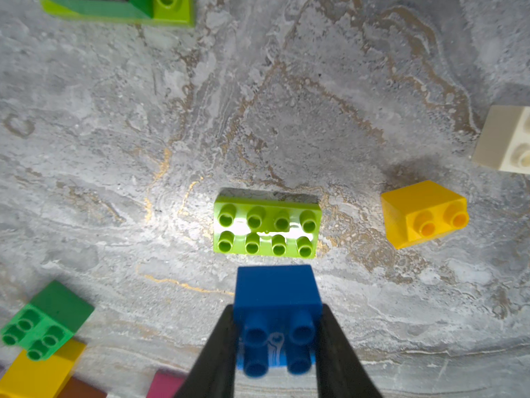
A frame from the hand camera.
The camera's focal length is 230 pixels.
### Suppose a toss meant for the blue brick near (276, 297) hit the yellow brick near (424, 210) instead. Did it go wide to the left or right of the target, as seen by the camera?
right

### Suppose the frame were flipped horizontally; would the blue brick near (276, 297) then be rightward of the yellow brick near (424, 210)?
yes

